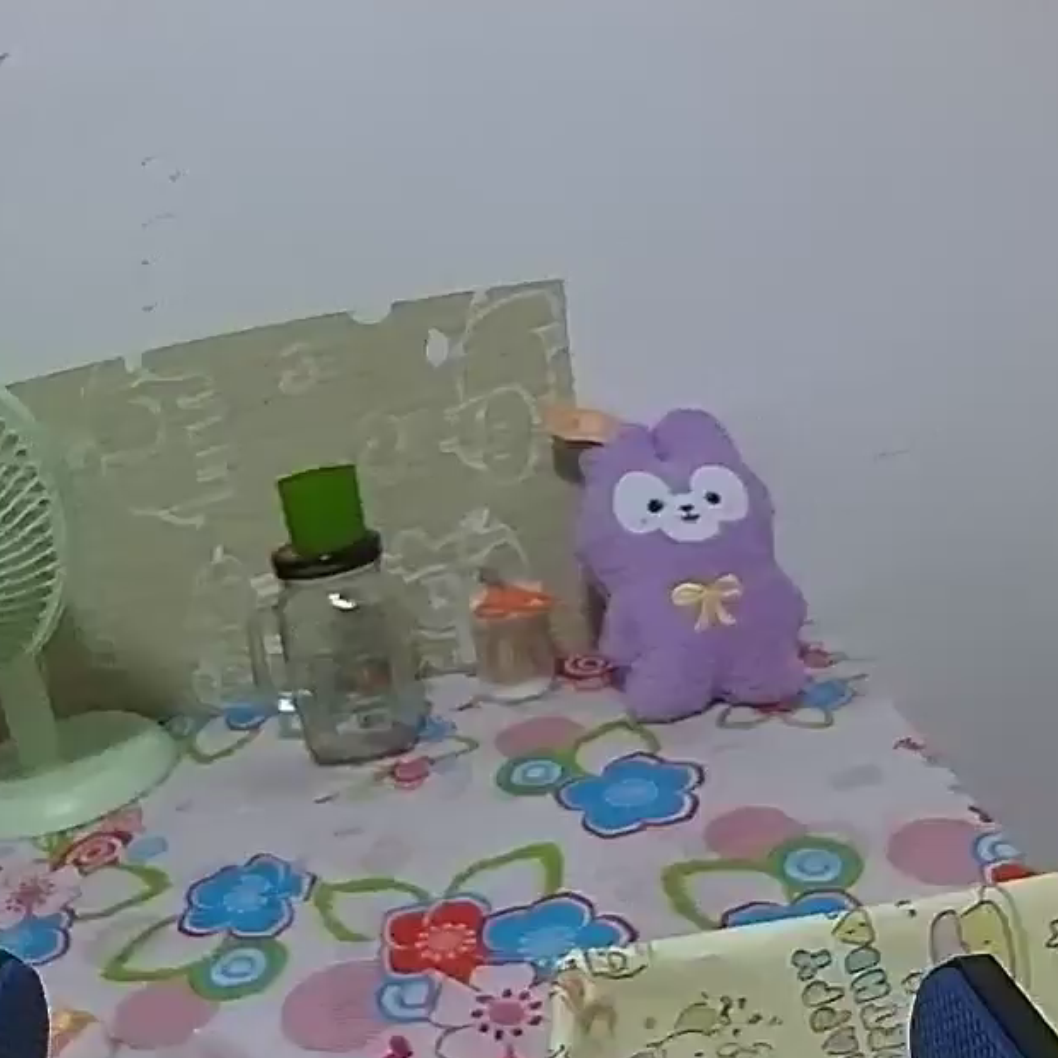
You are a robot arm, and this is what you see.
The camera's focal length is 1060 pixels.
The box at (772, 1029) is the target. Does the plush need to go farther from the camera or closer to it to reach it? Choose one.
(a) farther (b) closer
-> b
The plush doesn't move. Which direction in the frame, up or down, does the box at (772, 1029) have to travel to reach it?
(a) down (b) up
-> b
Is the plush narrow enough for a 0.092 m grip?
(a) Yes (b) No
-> b
